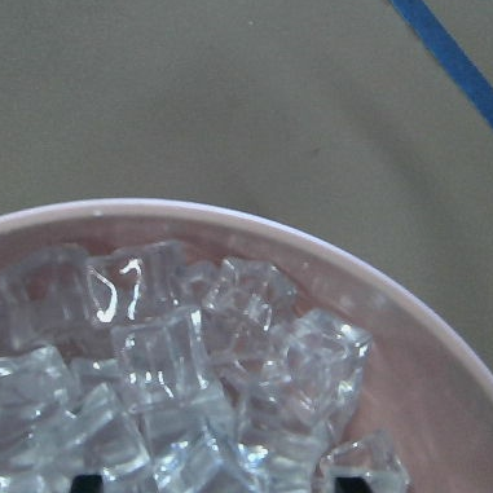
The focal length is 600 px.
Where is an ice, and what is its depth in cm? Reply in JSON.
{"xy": [161, 353], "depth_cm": 17.2}
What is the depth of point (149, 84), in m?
0.225
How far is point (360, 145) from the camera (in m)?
0.228
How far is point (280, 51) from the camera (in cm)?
22.6
